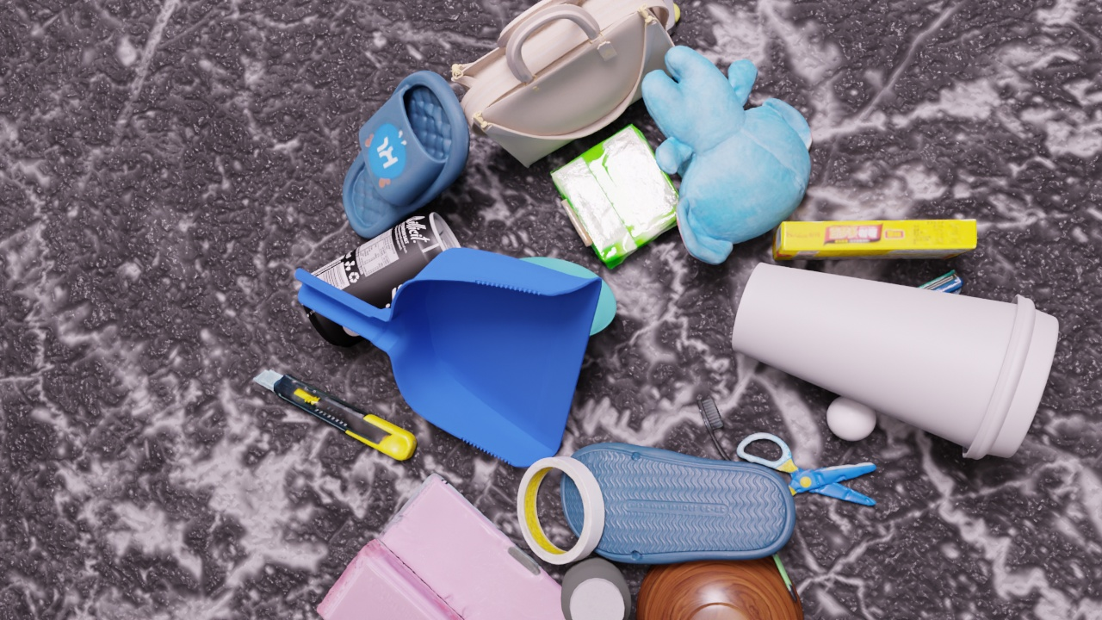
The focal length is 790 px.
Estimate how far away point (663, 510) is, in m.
0.666
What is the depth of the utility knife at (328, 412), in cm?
78.9
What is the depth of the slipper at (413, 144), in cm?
72.4
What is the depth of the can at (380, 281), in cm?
75.5
